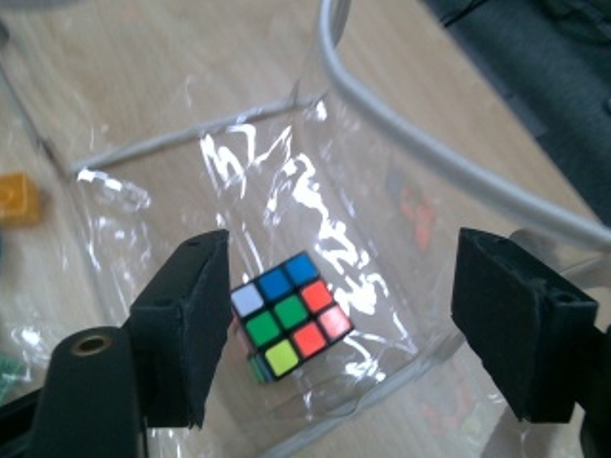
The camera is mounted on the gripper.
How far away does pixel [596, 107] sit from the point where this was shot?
133.5 cm.
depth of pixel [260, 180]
33.1 cm.
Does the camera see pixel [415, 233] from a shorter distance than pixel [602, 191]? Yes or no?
Yes.
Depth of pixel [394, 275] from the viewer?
31.9 cm.
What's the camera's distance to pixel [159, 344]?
6.6 cm.
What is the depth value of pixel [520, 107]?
127.8 cm.
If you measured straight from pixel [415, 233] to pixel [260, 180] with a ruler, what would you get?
13.2 cm.
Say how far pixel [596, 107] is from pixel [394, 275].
141.2 cm.
